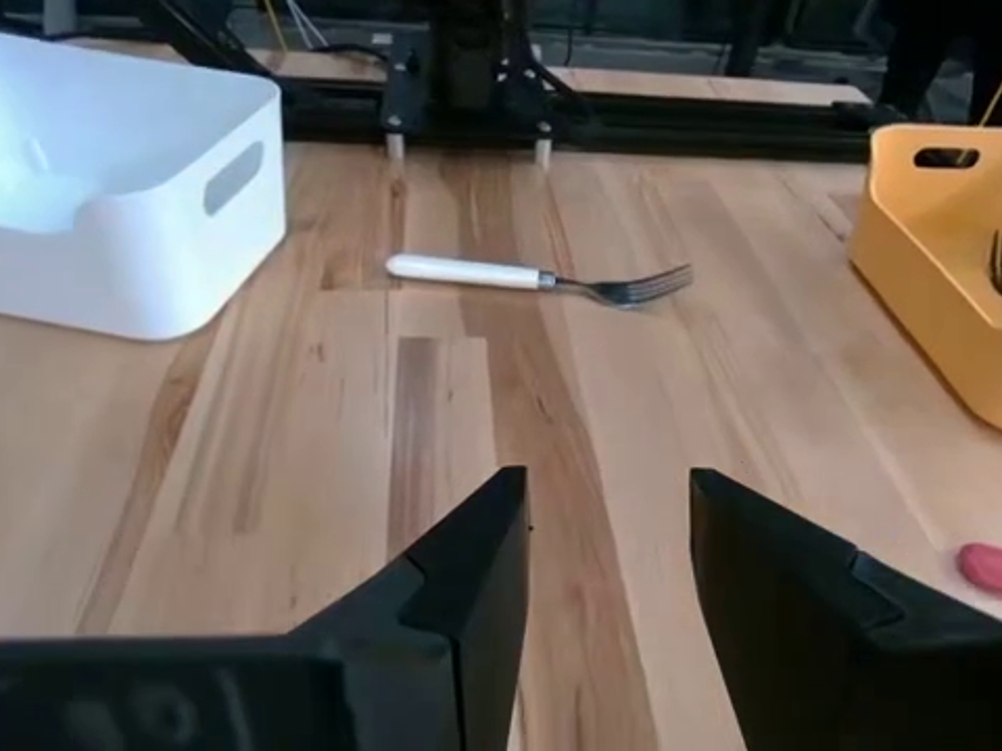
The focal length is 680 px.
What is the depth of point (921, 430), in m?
0.33
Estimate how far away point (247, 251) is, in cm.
34.6
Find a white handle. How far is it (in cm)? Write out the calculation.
Position in the image: (412, 268)
Opposite edges: (387, 263), (540, 280)
Apparent span = √((540 − 387)² + (280 − 263)²) = 154 px
Physical span ≈ 8.6 cm
Distance = focal length × physical span ÷ apparent span = 680 × 8.6 ÷ 154 = 38.0 cm
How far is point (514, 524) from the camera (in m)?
0.08
